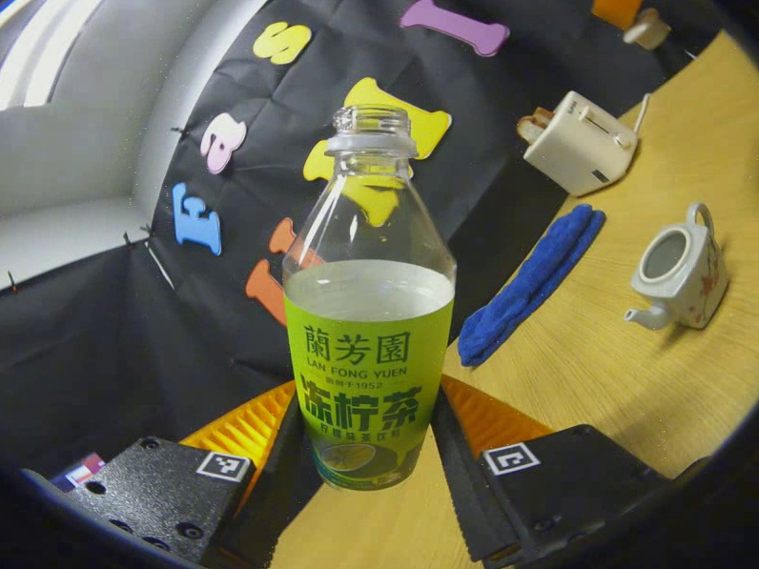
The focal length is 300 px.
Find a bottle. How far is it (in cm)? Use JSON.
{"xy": [368, 265], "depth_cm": 8.9}
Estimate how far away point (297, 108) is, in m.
0.762
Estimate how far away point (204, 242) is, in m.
0.961
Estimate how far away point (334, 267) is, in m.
0.090
